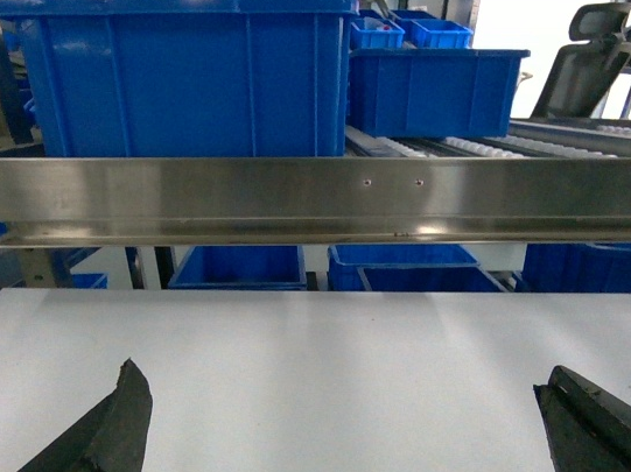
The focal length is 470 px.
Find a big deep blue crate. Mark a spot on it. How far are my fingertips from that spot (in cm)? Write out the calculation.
Where the fingertips would meet: pixel (350, 388), depth ≈ 10.0 cm
Big deep blue crate: pixel (238, 76), depth ≈ 47.8 cm
Forward = object depth - fingertip depth = 47.8 - 10.0 = 37.8 cm
Right of the fingertips ≈ -8.2 cm
Down from the fingertips ≈ -23.4 cm
Straight-line distance = √(forward² + right² + down²) = √(37.8² + (-8.2)² + (-23.4)²) = 45.2 cm
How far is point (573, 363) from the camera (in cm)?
50.6
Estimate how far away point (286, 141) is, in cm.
51.1
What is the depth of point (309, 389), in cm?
46.1
